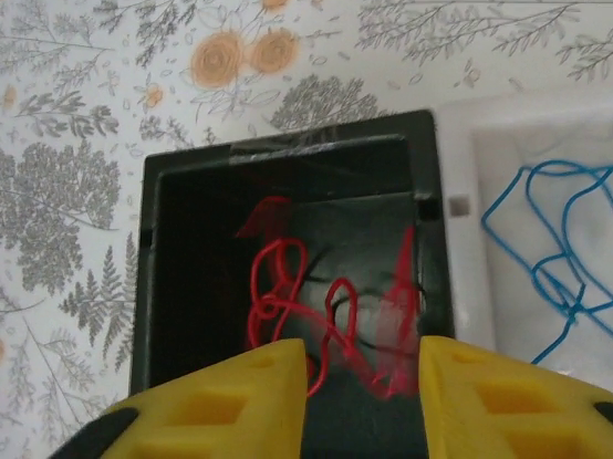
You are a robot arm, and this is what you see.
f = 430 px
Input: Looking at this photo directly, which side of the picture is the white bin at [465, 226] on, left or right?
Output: right
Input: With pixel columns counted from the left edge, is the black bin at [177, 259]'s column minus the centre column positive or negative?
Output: negative
